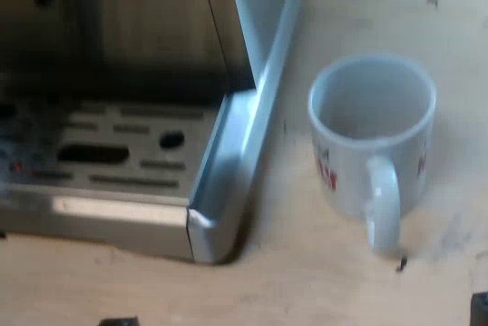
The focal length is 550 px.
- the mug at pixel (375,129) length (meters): 0.115
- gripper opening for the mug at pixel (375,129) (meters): 0.080
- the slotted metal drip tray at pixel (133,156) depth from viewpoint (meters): 0.397
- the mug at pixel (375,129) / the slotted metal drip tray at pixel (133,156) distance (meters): 0.180
